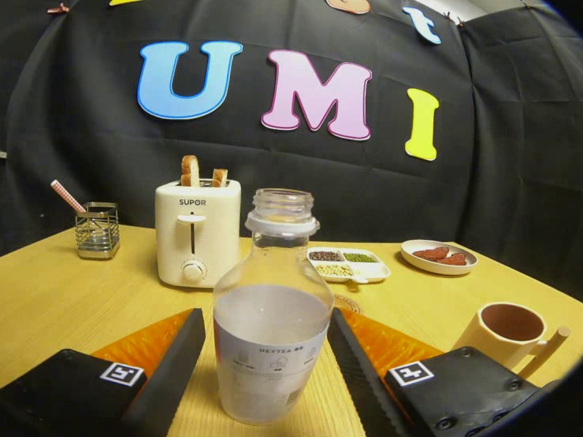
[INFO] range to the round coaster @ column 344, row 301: 34 cm
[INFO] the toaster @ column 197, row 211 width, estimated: 11 cm
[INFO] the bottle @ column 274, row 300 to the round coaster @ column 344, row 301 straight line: 28 cm
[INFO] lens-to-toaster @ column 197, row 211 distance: 31 cm
